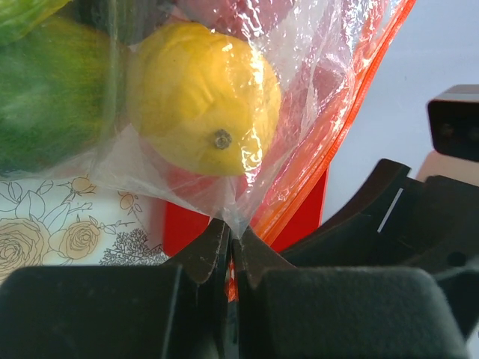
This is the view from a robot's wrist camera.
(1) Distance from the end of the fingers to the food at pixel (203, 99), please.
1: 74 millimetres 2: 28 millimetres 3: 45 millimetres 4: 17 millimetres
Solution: 1
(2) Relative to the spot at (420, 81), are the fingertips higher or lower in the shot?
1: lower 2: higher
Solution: 1
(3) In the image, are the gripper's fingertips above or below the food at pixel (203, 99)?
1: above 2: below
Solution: 2
